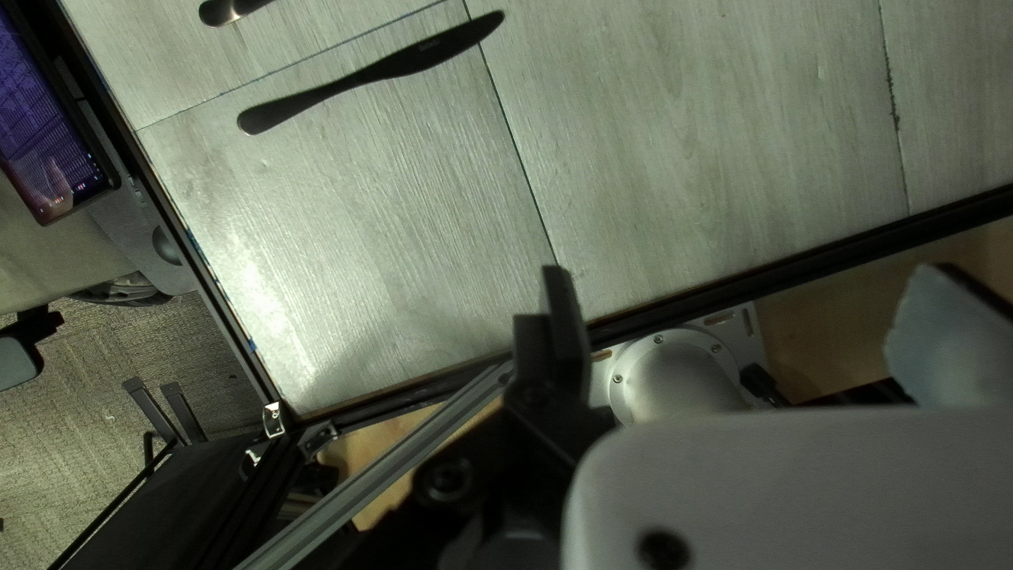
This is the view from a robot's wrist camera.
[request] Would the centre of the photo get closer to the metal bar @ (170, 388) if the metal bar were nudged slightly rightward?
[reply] Yes.
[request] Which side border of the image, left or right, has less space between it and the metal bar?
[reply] Left.
